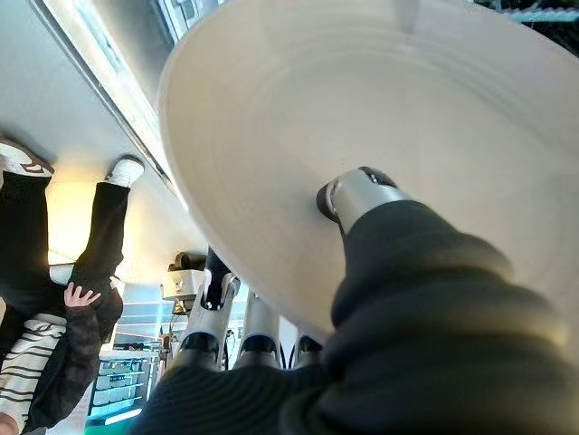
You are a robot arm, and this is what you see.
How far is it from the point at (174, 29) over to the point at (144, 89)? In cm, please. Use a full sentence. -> The 3D distance between the point at (174, 29) and the point at (144, 89) comes to 6 centimeters.
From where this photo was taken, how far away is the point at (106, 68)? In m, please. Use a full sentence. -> The point at (106, 68) has a depth from the camera of 0.23 meters.
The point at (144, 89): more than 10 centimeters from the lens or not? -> Yes
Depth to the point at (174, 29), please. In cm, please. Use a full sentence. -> The camera sees the point at (174, 29) at a depth of 24 centimeters.
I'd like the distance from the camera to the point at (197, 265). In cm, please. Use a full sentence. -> Measured from the camera, the point at (197, 265) is 190 centimeters away.
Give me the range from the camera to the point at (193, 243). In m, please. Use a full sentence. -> The estimated depth of the point at (193, 243) from the camera is 1.75 meters.
